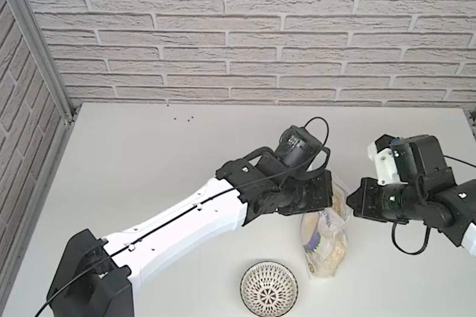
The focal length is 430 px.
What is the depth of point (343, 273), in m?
0.92
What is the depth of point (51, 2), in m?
1.00
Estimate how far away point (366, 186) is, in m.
0.70
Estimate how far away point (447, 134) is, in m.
1.20
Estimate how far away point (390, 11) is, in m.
1.02
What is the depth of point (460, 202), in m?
0.55
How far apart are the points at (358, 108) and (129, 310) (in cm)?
93.5
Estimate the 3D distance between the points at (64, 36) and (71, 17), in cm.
6.8
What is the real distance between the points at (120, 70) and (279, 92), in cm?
43.4
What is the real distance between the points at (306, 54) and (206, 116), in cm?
33.0
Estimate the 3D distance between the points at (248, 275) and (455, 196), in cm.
45.5
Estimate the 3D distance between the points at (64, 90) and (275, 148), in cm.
80.2
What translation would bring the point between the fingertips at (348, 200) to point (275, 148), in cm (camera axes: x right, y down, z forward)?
-14.5, -9.5, -15.9
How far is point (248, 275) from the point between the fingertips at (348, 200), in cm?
25.2
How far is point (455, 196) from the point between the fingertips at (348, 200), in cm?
26.8
